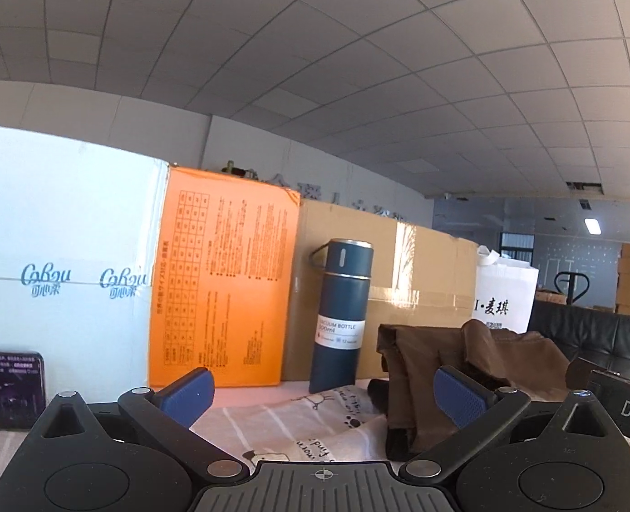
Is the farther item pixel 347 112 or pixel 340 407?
pixel 347 112

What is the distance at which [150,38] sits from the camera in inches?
87.87

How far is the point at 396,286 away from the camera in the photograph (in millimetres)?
577

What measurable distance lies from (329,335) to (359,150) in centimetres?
451.5

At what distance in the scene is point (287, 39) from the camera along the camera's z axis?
2.33 meters

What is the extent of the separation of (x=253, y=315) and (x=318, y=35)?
8.317ft

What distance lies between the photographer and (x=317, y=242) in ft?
1.69

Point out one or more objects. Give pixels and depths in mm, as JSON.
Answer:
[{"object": "orange box", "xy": [222, 283], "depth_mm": 437}, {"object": "blue vacuum bottle", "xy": [340, 315], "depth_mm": 445}]

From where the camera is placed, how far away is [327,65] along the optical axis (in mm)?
2654

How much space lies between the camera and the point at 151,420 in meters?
0.07

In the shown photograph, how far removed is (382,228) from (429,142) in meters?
3.86

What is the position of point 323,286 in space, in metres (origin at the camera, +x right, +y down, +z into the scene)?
(0.012, 0.041, 0.461)

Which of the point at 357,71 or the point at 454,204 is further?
the point at 454,204

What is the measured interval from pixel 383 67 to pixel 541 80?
1355 millimetres

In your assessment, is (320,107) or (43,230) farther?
(320,107)

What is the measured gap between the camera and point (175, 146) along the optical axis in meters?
3.68

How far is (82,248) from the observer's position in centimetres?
27.9

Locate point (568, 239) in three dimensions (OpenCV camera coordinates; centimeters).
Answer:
(448.9, -40.0, 480.2)
